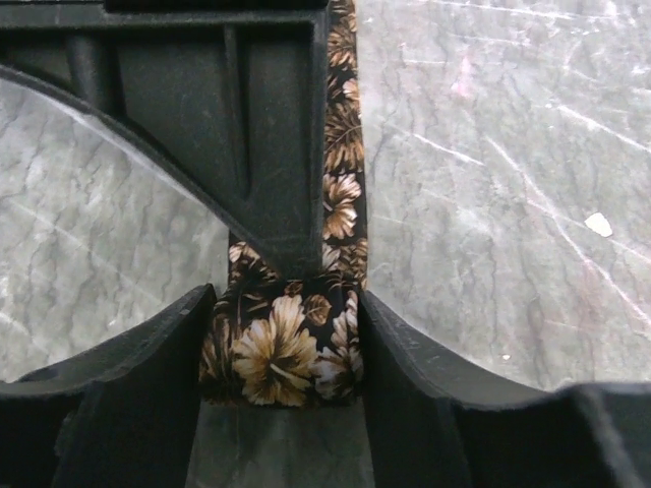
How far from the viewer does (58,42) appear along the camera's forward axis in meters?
0.102

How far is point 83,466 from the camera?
62 millimetres

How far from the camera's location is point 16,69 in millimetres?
103

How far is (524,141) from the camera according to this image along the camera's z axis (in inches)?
7.52

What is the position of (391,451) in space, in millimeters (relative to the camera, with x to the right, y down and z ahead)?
(14, 44, 93)

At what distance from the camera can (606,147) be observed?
19.3cm

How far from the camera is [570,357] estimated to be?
0.506 feet

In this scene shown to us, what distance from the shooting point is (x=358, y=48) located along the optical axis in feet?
0.679

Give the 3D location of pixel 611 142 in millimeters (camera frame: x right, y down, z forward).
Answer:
(123, -44, 194)

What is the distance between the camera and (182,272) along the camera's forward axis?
156 millimetres

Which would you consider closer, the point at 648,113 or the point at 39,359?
the point at 39,359

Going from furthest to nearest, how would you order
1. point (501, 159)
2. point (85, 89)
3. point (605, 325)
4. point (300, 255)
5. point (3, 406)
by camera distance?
point (501, 159)
point (605, 325)
point (300, 255)
point (85, 89)
point (3, 406)

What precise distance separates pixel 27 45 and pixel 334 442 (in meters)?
0.138

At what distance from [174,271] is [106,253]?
2.7 centimetres

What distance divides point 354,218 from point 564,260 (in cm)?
8.1

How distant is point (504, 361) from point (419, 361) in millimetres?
80

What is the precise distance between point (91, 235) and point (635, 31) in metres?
0.269

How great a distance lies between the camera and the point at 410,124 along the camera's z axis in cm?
19.1

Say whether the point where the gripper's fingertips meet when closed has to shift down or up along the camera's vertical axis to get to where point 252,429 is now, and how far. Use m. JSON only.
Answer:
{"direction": "down", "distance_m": 0.040}

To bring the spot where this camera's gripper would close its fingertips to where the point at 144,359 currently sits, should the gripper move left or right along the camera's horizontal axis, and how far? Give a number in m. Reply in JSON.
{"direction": "left", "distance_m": 0.021}

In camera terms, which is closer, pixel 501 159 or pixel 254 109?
pixel 254 109

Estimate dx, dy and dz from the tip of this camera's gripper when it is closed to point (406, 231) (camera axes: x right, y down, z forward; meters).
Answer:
(0.045, -0.023, 0.021)

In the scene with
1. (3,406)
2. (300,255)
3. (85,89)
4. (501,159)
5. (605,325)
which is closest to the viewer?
(3,406)

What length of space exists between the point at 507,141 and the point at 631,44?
0.094 m

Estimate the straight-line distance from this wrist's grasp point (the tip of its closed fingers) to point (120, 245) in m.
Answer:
0.065

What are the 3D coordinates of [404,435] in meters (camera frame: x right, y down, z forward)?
(0.015, 0.036, 0.082)

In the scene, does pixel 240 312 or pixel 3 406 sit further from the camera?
pixel 240 312
